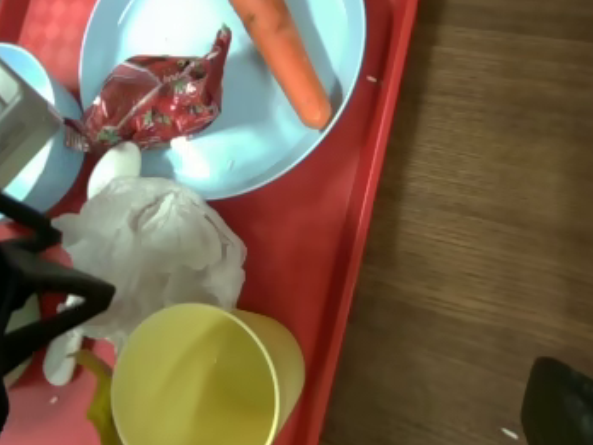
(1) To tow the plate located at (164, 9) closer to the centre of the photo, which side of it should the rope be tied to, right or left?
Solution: Right
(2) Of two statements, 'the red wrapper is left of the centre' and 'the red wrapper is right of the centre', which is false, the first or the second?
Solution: The second
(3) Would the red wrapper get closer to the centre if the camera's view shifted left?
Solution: Yes
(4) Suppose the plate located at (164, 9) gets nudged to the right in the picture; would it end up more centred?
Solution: Yes
